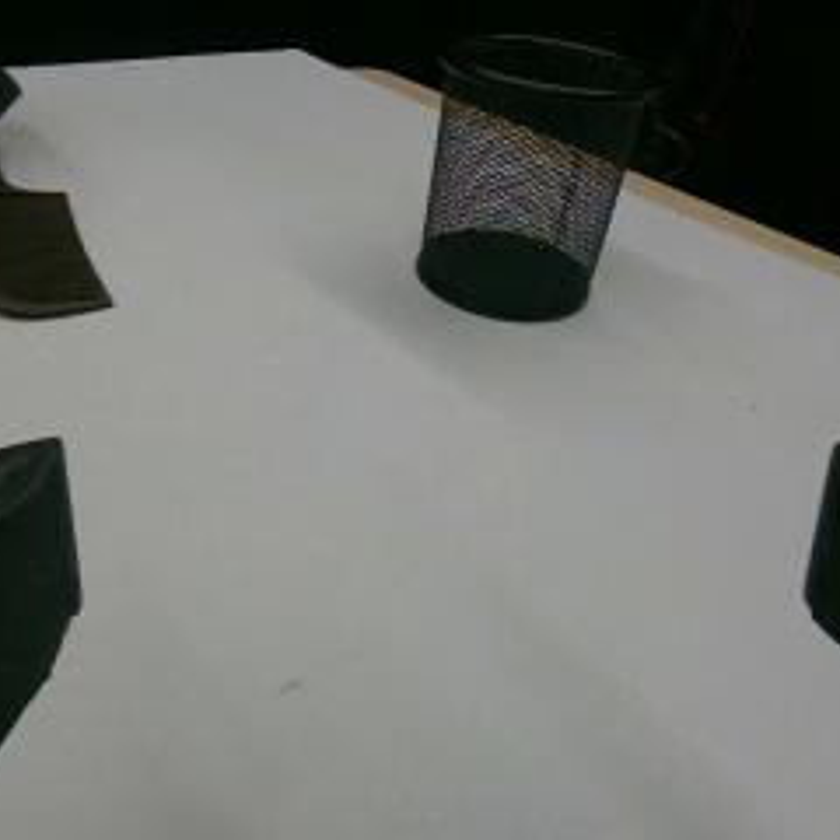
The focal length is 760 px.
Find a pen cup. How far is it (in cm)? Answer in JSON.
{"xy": [526, 173], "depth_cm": 29.4}
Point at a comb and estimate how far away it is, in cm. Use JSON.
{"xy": [12, 246], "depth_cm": 32.6}
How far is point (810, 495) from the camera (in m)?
0.258
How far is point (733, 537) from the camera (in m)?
0.237
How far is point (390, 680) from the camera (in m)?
0.184
